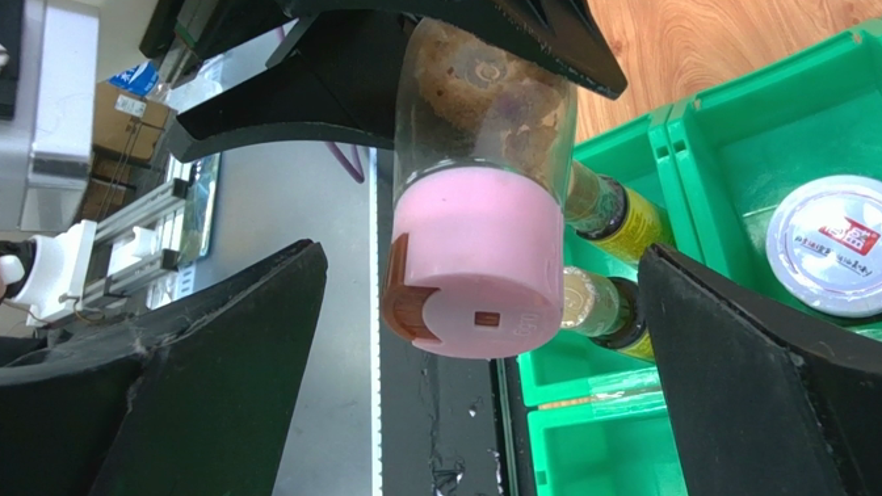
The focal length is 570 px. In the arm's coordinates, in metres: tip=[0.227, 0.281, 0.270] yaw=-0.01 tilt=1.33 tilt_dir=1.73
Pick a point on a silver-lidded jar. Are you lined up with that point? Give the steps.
Silver-lidded jar: pixel (849, 244)
Spot straight below the gripper: (477, 252)
Offset right in the image ~ 0.083 m
Offset up in the image ~ 0.029 m
Image right, in the arm's axes = (cos(yaw), sin(yaw)) = (cos(-0.01), sin(-0.01)) = (1.000, -0.010)
Image up, in the arm's axes = (-sin(yaw), cos(yaw)) = (0.010, 1.000)
Move = offset right * image right + offset up * image up = 0.083 * (1.000, -0.010) + 0.029 * (0.010, 1.000) = (0.083, 0.028) m
Target = tip + move = (0.227, 0.281) + (0.083, 0.028) = (0.310, 0.309) m
Length of the move = sqrt(0.083**2 + 0.028**2) = 0.088 m
Lined up (within 0.02 m)? 0.088 >= 0.02, so no
